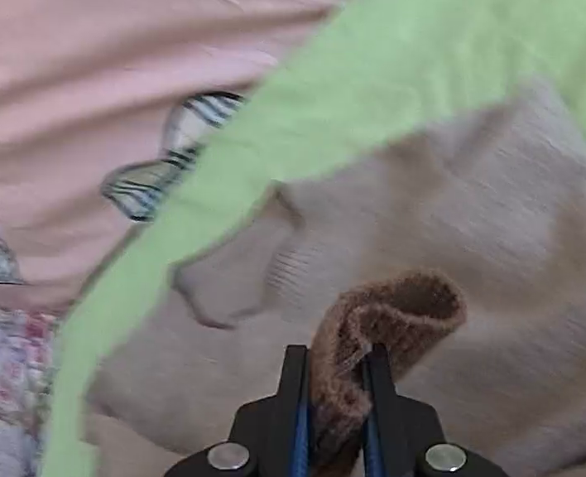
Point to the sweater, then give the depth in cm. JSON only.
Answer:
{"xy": [395, 320], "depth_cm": 11.4}

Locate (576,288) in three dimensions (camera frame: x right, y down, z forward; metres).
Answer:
(0.104, 0.019, 0.167)

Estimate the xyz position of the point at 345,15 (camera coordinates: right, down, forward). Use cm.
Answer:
(4.0, -18.0, 38.3)

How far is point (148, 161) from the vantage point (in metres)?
0.505

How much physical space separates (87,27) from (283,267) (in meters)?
0.277

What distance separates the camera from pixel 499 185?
0.697ft

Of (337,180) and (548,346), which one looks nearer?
(548,346)

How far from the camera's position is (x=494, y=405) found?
0.591 feet

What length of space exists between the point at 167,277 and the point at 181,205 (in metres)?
0.073

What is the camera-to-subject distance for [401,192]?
0.283 meters

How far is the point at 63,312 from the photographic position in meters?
0.678

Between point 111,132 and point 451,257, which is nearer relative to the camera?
point 451,257

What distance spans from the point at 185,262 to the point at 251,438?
35.6 centimetres

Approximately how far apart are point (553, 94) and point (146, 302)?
406mm

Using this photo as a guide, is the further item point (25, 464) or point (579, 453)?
point (25, 464)

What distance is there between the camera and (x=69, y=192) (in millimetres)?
527

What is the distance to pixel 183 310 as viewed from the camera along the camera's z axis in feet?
1.339

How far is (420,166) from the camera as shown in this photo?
0.267m
